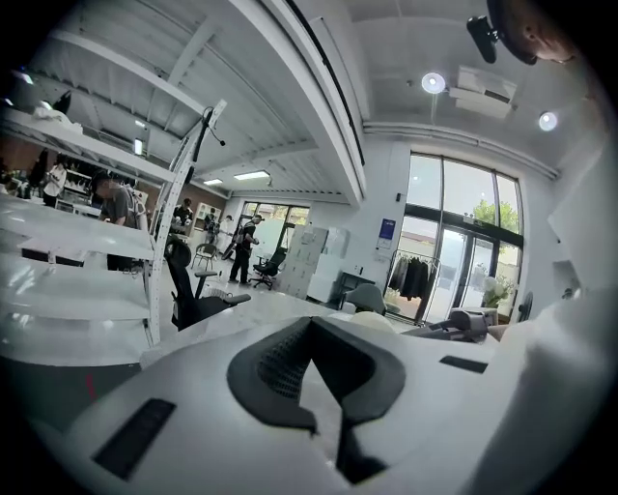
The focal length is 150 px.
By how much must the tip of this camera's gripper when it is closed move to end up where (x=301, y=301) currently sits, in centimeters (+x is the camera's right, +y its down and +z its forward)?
(-4.4, 20.9, 58.5)

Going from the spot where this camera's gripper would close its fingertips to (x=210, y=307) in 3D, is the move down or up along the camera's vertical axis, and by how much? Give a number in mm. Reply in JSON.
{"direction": "down", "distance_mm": 517}

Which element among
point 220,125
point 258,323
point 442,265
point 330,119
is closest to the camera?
point 258,323

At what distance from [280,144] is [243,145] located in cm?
84.0

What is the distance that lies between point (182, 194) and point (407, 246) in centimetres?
669.5

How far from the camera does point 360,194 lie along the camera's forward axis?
125.87 inches

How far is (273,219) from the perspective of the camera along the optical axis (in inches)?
191.07

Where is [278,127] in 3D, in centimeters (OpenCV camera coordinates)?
(-46.2, -182.8, 182.3)

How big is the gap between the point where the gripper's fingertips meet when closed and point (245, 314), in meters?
0.408

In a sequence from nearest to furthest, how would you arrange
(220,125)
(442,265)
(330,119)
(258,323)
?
(258,323) < (330,119) < (220,125) < (442,265)

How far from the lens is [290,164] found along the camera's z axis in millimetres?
2879

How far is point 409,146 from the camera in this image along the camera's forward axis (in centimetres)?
306.3

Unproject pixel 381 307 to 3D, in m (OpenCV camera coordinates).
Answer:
(0.796, 0.658, 1.445)

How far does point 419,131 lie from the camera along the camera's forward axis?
2.656 metres

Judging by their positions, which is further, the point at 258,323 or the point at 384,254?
the point at 384,254

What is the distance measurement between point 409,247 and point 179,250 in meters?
3.927

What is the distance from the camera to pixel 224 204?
5.150 m

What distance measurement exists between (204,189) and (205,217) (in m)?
1.026

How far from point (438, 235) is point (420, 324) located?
2103 millimetres

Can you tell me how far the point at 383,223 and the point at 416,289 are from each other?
5.233 ft

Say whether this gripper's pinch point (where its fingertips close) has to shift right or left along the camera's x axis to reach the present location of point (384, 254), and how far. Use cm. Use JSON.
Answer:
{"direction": "right", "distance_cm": 167.4}

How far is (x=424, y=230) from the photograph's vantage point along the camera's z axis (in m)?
2.952

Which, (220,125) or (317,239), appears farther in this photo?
(317,239)

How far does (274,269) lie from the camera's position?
12.319ft

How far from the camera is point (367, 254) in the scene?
3209mm

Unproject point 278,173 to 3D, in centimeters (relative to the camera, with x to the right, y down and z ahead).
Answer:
(-76.7, -186.9, 340.6)

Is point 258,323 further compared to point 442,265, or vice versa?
point 442,265
